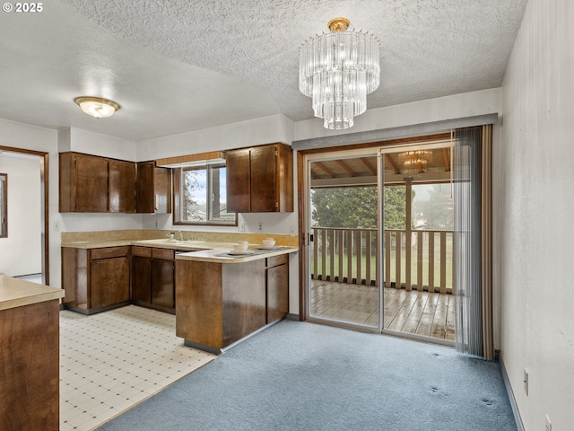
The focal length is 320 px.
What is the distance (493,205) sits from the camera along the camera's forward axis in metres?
2.84

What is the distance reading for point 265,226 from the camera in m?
4.12

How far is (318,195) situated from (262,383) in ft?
7.47

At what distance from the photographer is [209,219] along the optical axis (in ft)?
15.8

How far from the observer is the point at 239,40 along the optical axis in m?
2.11

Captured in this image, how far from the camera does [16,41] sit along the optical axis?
6.87ft

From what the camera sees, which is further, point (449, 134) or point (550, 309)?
point (449, 134)

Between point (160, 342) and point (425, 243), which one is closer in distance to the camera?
point (160, 342)

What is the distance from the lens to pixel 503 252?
262cm

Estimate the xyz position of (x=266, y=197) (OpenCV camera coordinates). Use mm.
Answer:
(-233, -202, 3725)

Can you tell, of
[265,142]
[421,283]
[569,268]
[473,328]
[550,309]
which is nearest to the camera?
[569,268]

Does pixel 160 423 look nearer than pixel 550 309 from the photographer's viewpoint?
No

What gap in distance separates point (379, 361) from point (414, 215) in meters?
1.99

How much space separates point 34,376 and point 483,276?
10.7 feet

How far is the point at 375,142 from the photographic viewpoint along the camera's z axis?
344 centimetres

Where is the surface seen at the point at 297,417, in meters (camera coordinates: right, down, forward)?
(0.06, 1.27, 2.03)

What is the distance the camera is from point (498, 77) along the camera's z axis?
8.73 feet

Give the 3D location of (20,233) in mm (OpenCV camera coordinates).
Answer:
(-5098, 351, 6168)

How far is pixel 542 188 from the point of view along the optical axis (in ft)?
4.91

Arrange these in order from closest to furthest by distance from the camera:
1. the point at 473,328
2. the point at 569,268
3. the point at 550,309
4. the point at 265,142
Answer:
the point at 569,268
the point at 550,309
the point at 473,328
the point at 265,142

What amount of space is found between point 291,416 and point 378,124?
2.77 m

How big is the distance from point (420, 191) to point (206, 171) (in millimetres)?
3004

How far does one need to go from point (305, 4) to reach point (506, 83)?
72.1 inches
